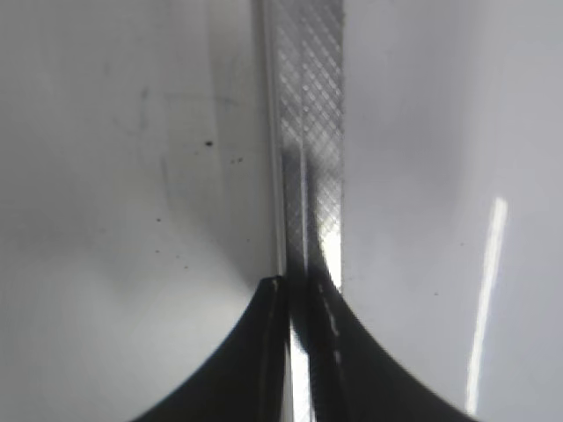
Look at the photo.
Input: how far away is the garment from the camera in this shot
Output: Not visible
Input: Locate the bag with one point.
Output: Not found
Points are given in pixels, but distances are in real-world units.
Input: Between point 376,53 and point 202,109, how far is it?
Output: ~4.3 cm
Input: At which pixel can you see a metal frame strip, and how far away, in cm?
Output: 308,132, 10.4 cm
